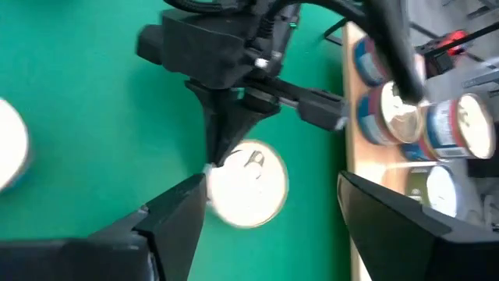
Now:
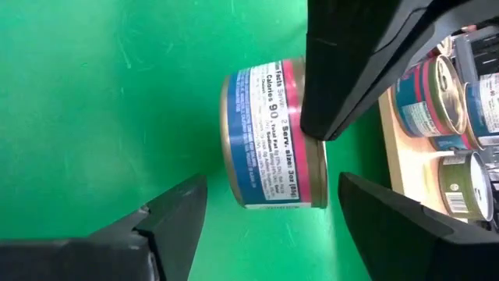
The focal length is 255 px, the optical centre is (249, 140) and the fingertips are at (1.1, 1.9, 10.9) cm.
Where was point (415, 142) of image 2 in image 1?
[380, 149]
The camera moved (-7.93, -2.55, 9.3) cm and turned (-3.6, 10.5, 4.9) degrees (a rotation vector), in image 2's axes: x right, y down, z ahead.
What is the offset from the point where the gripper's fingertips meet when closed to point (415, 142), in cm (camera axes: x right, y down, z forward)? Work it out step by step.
In image 1: (380, 149)
Lens distortion: small
Without the rotation = (380, 149) rotated by (3.6, -10.5, -4.9) degrees = (325, 124)
Parallax in x = 325 - 415 = -90 px
Pixels from centre = 325 - 249 = 76 px
Depth = (focal length * move right - pixels from centre * move ahead) / parallax = (255 * (-7.93) - 76 * 9.3) / (-90) = (-2022.15 - 706.8) / (-90) = -2728.95 / (-90) = 30.3 cm
Right of the camera ~ 20.1 cm
Down from the camera ~ 0.3 cm
From the fingertips = (right, down, depth) - fingertips = (20.1, 0.3, 30.3) - (1.1, 1.9, 10.9) = (19.0, -1.6, 19.4) cm
Is that point where the fingertips would close? no
